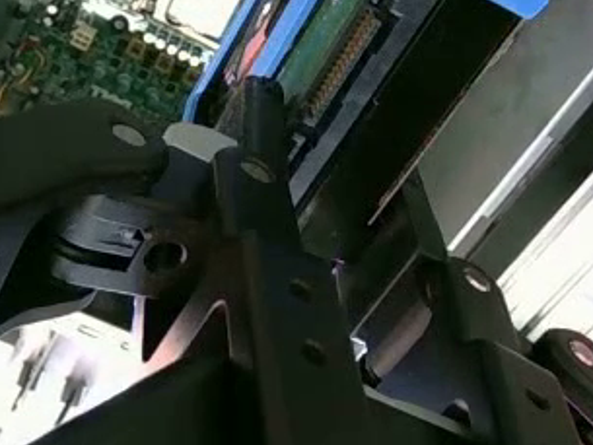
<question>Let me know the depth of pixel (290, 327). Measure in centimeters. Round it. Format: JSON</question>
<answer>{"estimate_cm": 8}</answer>
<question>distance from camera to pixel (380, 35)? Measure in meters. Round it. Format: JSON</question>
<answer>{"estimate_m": 0.13}</answer>
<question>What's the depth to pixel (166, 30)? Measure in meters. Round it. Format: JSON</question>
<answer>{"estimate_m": 0.44}</answer>
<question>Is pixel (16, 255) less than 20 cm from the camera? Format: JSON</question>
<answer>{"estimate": true}</answer>
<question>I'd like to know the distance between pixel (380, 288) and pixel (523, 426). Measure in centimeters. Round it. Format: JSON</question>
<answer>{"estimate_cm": 5}</answer>
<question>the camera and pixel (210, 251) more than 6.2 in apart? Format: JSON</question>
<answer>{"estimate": false}</answer>
